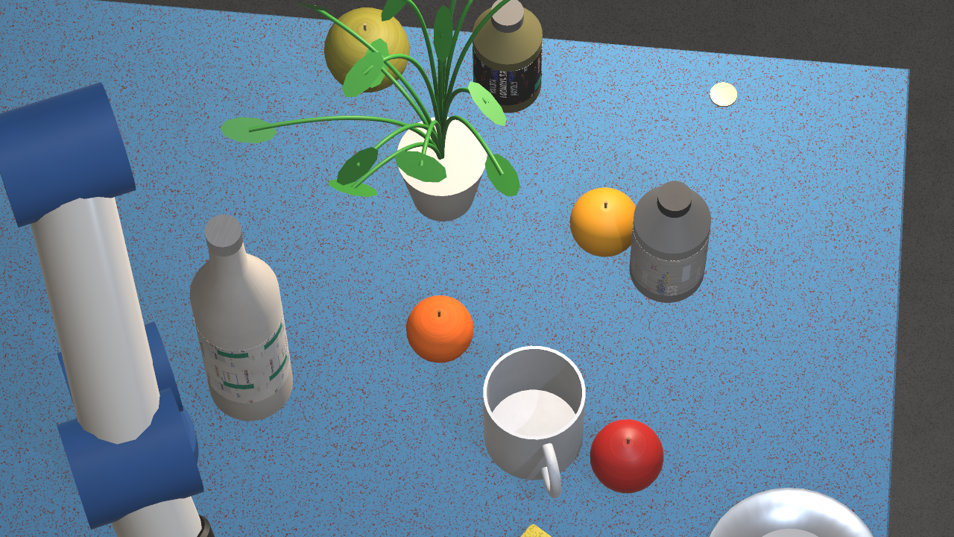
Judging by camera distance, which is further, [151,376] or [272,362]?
[272,362]

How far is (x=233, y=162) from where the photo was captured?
281.2cm

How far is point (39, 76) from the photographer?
2.855m

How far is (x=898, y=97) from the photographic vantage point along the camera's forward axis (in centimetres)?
283.7

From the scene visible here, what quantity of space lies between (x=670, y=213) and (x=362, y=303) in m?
0.309

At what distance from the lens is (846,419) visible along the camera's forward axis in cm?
269.1

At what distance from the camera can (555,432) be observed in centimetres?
258.8

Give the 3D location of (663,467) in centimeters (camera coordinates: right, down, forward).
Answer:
(16.6, 17.7, 267.1)

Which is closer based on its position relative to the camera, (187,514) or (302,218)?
(187,514)

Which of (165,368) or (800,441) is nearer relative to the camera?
(165,368)

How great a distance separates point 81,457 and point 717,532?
0.704m

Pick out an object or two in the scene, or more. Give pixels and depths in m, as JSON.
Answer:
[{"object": "bottle", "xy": [509, 56], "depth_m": 2.748}]

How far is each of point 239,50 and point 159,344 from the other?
44.9 cm

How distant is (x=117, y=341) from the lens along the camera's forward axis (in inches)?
83.32

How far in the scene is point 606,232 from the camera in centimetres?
271.8

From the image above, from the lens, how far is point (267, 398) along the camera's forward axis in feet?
8.734

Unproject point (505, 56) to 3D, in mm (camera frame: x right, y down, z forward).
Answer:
(26, -194, 2748)

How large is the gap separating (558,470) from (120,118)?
570 millimetres
